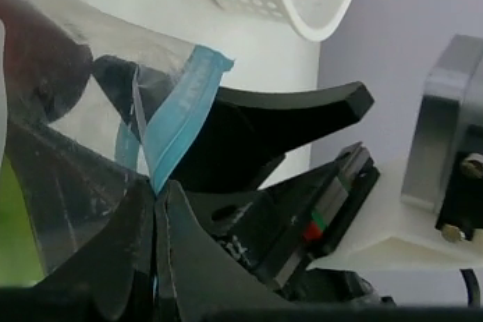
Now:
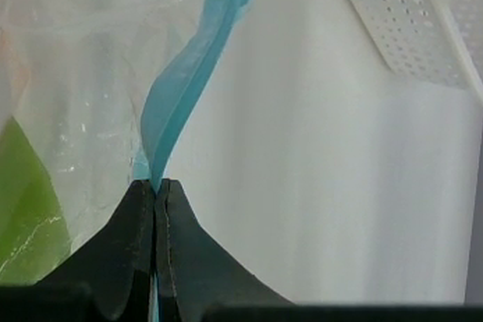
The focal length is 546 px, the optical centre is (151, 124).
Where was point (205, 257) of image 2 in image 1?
on the gripper
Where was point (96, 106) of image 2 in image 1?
out of view
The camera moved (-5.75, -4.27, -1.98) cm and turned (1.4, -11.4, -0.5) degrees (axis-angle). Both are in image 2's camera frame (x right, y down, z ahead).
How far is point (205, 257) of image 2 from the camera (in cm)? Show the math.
In image 1: it moves with the camera, so can't triangulate
Depth ≈ 9.2 cm
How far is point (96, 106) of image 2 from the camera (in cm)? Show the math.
In image 1: out of view, so can't triangulate
Depth ≈ 29.2 cm
